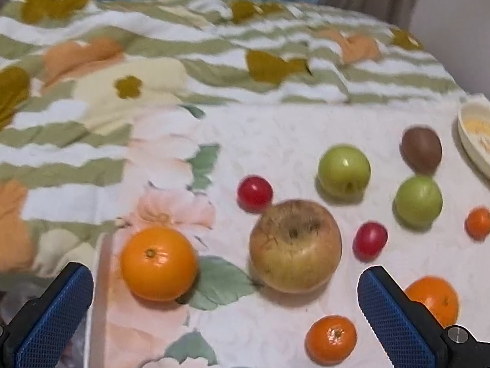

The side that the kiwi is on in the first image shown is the right.
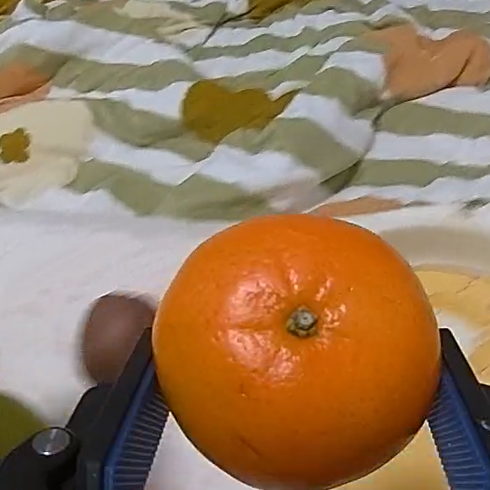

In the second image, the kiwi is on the left.
